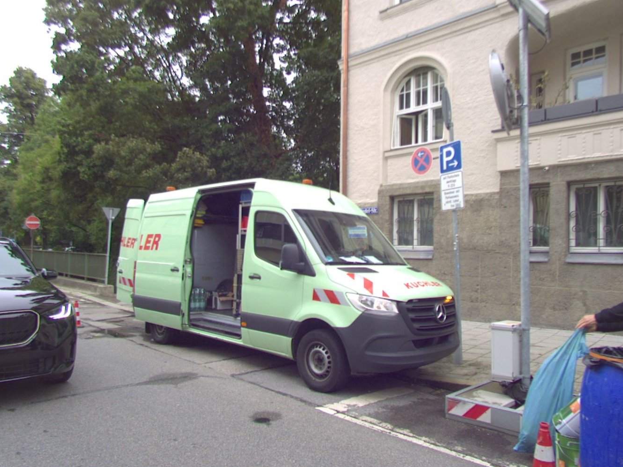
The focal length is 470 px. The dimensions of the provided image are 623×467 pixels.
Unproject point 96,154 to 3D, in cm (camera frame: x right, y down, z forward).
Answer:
(-860, -306, 1860)

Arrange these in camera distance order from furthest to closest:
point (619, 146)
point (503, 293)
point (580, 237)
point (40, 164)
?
point (40, 164) → point (503, 293) → point (580, 237) → point (619, 146)

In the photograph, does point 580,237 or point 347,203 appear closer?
point 347,203

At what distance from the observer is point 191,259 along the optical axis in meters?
7.35

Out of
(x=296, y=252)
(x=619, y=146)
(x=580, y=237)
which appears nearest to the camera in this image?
(x=296, y=252)

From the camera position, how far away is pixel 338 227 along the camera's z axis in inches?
288

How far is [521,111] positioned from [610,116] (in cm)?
497

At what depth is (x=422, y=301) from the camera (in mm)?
4949

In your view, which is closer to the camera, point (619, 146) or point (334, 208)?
point (334, 208)

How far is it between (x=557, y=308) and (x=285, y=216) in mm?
6095

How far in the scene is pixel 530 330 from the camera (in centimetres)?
903

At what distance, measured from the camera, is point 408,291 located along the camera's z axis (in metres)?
4.98

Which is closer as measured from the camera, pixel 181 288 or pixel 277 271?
pixel 277 271

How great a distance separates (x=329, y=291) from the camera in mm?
5170

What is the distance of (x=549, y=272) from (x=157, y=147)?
15803mm

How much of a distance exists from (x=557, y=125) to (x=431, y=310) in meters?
6.08

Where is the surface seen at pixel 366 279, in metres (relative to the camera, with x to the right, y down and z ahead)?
(0.60, 0.49, 5.07)

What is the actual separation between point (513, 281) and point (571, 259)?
1127 millimetres

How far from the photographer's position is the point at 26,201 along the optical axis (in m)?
29.8

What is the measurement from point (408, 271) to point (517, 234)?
4982mm

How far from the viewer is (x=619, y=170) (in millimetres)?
8426

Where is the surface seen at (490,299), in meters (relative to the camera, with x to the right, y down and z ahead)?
(3.72, 1.34, 9.82)

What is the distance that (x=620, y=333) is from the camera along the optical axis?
27.3 ft
